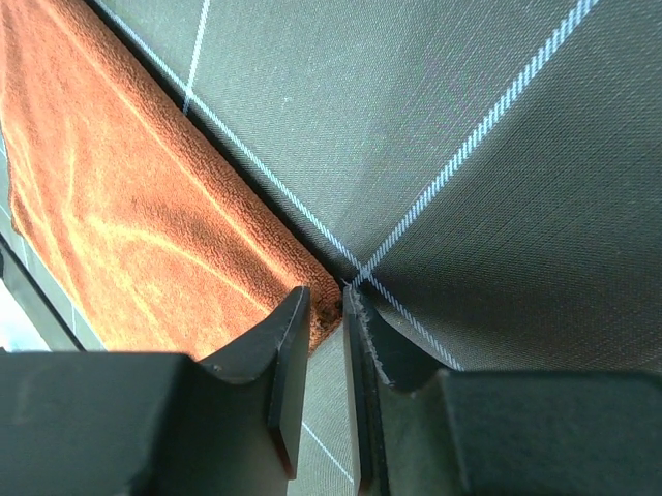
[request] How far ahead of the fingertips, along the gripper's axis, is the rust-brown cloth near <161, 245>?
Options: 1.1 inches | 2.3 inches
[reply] 2.3 inches
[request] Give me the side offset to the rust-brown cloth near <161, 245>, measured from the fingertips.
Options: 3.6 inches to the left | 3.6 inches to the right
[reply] 3.6 inches to the left
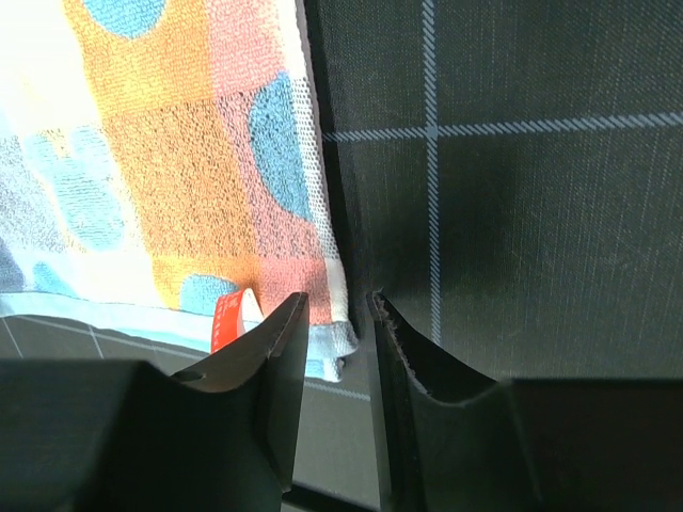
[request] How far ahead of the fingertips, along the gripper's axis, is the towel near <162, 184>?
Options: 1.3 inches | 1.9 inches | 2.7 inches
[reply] 1.9 inches
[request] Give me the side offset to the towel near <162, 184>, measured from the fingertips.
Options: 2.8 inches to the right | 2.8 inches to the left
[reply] 2.8 inches to the left
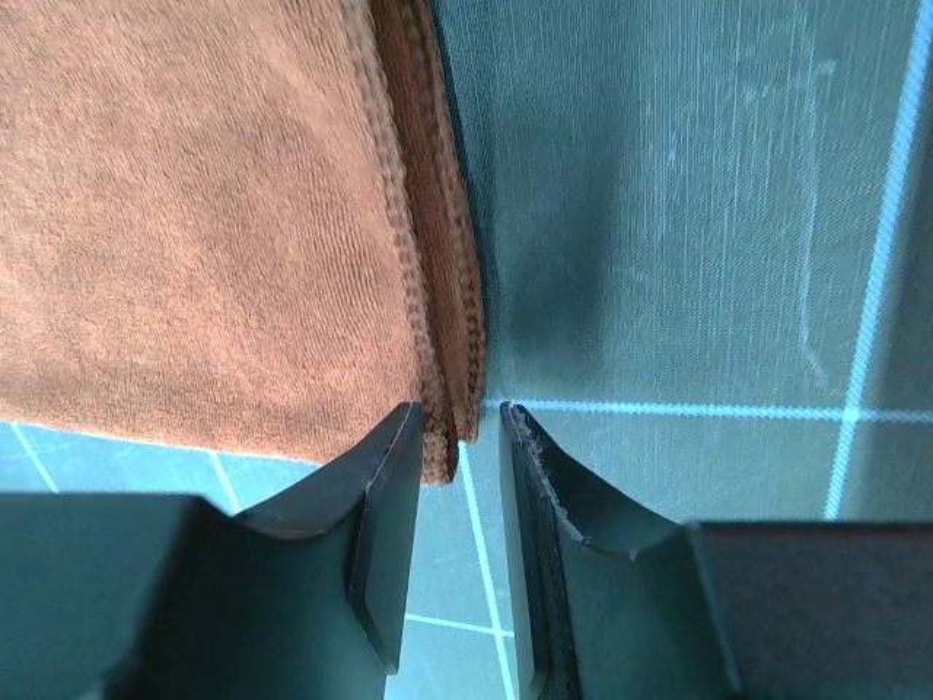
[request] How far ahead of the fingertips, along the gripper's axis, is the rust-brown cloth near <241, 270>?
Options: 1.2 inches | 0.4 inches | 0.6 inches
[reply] 1.2 inches
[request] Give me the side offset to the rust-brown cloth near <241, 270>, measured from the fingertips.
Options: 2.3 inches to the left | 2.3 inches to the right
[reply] 2.3 inches to the left
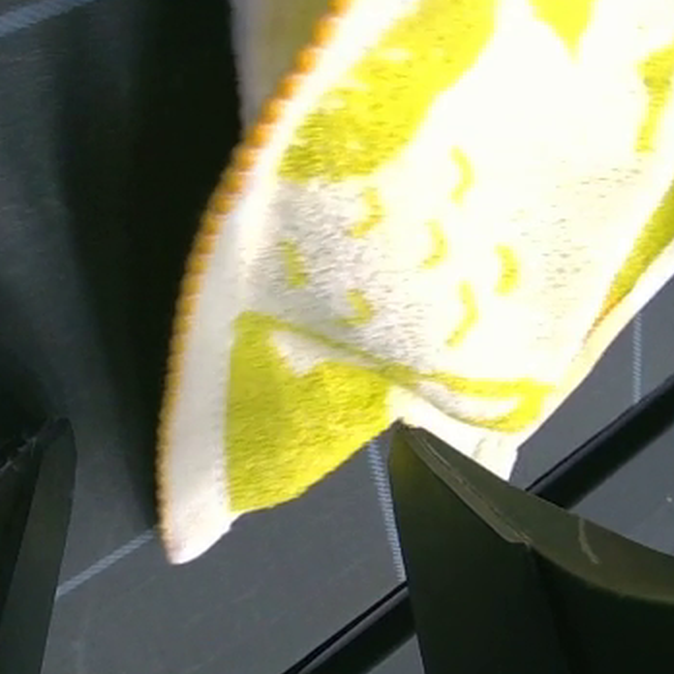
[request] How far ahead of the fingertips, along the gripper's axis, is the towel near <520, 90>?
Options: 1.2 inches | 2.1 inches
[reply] 2.1 inches
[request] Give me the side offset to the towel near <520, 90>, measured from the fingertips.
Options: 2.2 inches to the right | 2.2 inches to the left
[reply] 2.2 inches to the right
